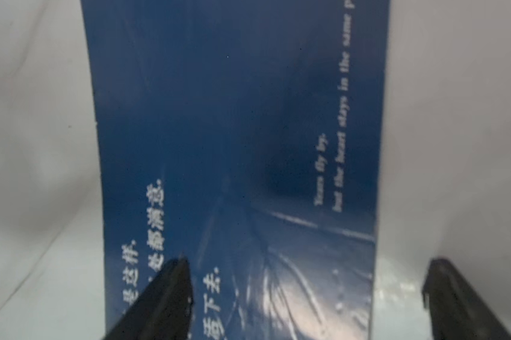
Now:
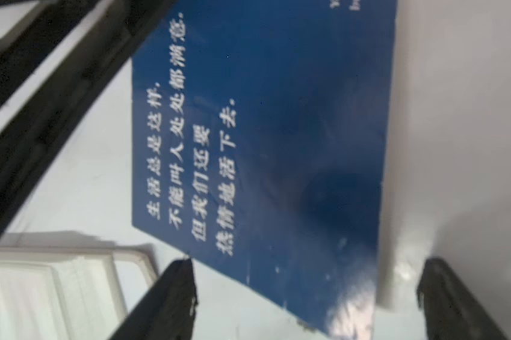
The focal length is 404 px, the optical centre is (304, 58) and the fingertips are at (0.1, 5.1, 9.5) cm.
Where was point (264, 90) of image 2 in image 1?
[250, 264]
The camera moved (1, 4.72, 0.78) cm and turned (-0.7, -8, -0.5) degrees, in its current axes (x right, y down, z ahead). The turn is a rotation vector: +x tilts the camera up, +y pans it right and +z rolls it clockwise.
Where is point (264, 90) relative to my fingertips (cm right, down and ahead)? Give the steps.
Match in image 1: (250, 264)
Lens distortion: small
Without the rotation = (250, 264) rotated by (0.7, 8, 0.5) degrees = (305, 256)
Shift in y = 256 - 90 = 166 px
Pixels from centre = 256 - 58 = 198 px
Depth = (focal length · move down - pixels from centre · move ahead) / shift = (404 · 4.72 - 198 · 0.78) / 166 = (1906.88 - 154.44) / 166 = 1752.44 / 166 = 10.6 cm
Right of the camera = (x - centre x) · depth / focal length = (264 - 304) · 10.6 / 404 = -1.0 cm
Down from the camera = (y - centre y) · depth / focal length = (90 - 58) · 10.6 / 404 = 0.8 cm
Offset = (right, down, depth) - fingertips = (-1.0, 0.8, 10.6) - (0.1, 5.1, 9.5) = (-1.1, -4.3, 1.1) cm
Between the fingers? no
